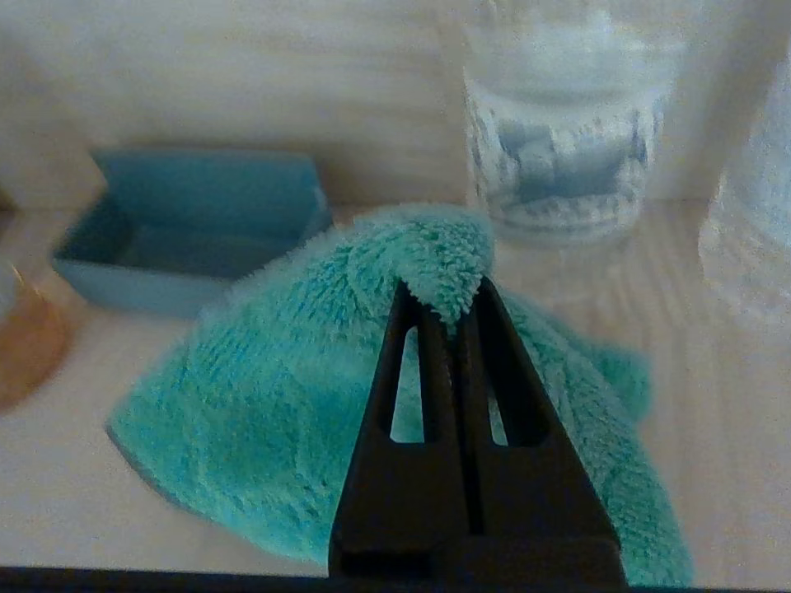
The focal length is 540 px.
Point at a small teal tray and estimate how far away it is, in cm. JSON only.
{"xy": [202, 212], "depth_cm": 24.0}
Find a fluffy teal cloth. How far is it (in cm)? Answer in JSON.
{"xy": [235, 422], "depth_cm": 15.3}
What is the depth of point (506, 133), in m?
0.146
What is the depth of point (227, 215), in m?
0.237
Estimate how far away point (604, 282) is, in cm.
21.1
